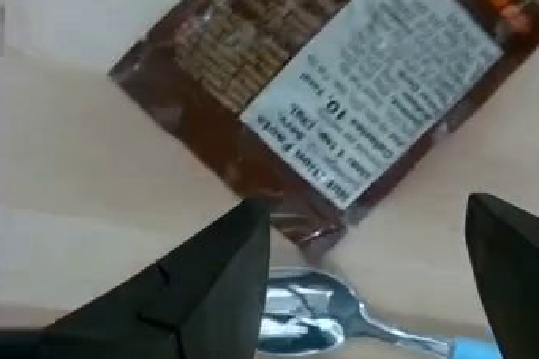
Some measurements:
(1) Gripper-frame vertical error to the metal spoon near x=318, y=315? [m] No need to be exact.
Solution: down 0.05 m
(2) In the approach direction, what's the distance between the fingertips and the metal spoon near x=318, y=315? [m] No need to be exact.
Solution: approx. 0.03 m
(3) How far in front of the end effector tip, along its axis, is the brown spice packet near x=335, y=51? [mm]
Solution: approx. 38 mm
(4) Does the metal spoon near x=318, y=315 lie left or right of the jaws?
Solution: left
